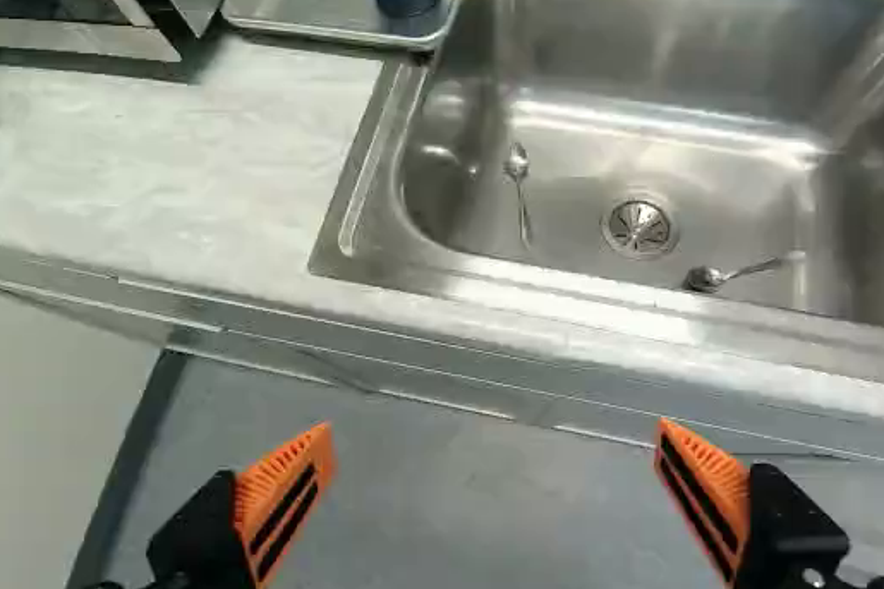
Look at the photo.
Side to side, the width of the drain is about 101 millimeters.
The drain sits 591 millimeters from the camera.
